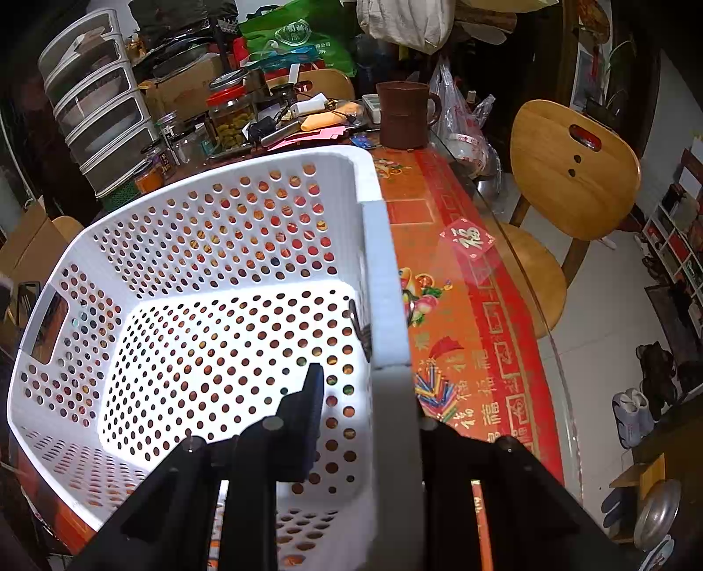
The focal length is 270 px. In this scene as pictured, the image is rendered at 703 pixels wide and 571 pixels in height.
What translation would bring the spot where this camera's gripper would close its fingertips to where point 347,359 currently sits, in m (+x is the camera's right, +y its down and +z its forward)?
(-0.002, 0.005, 0.064)

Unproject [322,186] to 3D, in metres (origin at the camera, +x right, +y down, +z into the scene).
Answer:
(-0.017, -0.075, 0.163)

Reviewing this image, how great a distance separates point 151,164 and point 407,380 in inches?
26.19

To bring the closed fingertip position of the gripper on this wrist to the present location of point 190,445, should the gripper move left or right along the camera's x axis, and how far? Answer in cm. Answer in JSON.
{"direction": "left", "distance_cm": 5.2}

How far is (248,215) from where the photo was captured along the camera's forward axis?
0.595 ft

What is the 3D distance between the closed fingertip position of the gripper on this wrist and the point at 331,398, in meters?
0.060

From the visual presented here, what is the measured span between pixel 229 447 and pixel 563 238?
169.5 cm

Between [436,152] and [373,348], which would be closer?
[373,348]

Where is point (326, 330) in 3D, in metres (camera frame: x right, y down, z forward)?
(-0.017, 0.022, 0.209)

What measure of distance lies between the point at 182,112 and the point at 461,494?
3.803ft

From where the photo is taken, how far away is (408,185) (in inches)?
13.09

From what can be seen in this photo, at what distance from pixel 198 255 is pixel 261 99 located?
0.470 m

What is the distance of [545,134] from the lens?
1.574 feet

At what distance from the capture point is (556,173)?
52.1cm

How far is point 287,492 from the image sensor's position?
0.140 meters

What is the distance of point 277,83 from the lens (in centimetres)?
71.7

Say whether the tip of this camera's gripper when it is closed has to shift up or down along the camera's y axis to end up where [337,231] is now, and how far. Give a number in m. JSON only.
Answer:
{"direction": "up", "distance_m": 0.088}

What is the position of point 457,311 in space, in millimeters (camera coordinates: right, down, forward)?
(93, 8, 217)

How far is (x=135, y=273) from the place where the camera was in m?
0.220

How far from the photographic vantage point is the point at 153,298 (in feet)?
0.800

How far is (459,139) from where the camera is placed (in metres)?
0.565

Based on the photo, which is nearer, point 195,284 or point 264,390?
point 264,390

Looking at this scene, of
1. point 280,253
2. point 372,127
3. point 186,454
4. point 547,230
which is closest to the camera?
point 186,454

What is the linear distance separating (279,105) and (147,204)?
439 mm

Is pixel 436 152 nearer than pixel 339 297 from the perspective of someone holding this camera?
No

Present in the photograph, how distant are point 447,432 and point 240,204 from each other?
188 millimetres

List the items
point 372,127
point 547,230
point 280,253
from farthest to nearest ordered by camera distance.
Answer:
point 547,230 > point 372,127 > point 280,253
